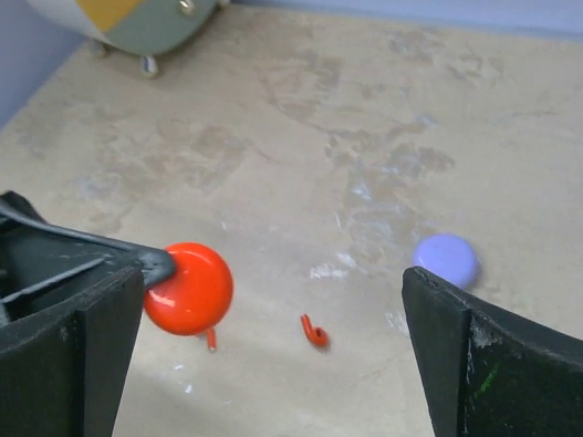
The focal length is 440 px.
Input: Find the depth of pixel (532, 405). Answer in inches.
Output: 3.0 inches or so.
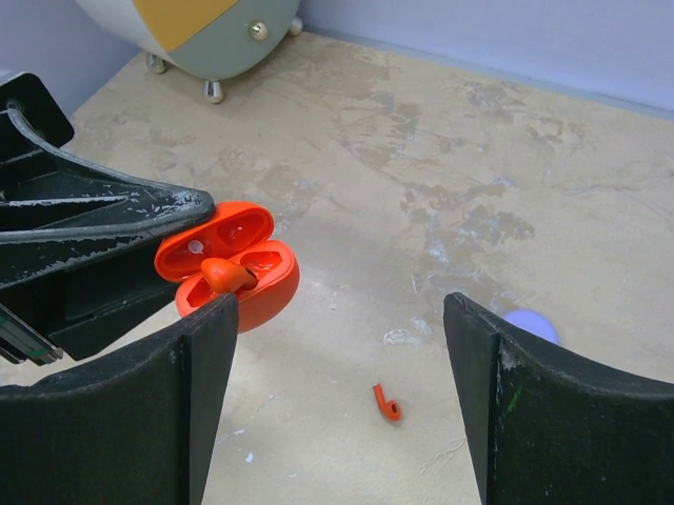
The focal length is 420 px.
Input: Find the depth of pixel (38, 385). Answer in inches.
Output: 2.7 inches or so.
